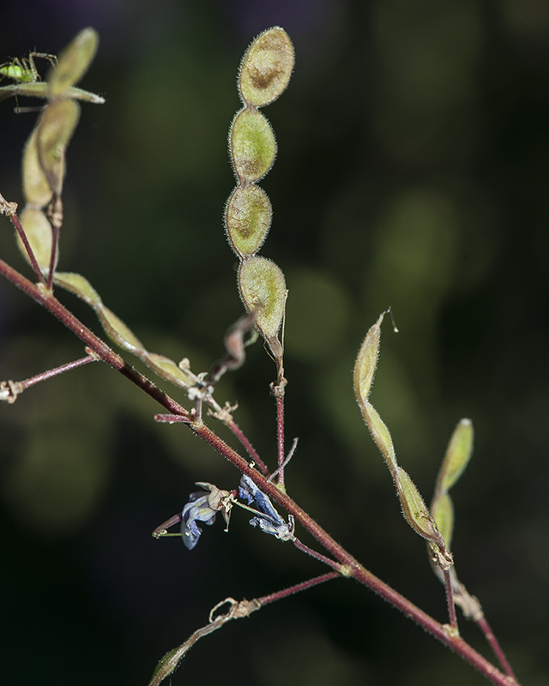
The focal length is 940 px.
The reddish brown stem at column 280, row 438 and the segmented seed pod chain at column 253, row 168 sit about 2.2 centimeters from each other.
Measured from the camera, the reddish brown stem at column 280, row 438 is 7.5 centimeters away.
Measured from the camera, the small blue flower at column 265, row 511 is 7.5 centimeters away.
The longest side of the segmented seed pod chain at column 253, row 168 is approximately 2.8 centimeters.
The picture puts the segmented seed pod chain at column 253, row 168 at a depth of 7.7 centimeters.
